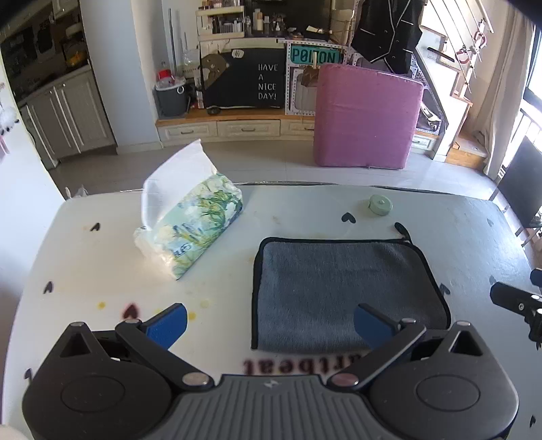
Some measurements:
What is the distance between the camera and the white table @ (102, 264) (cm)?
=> 38.9
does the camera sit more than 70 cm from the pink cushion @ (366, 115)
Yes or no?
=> yes
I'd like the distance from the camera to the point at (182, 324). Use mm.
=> 131
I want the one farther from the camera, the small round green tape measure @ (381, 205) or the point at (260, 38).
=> point at (260, 38)
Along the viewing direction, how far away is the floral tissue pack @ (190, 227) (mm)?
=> 354
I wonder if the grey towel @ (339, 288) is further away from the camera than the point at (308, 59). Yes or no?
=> no
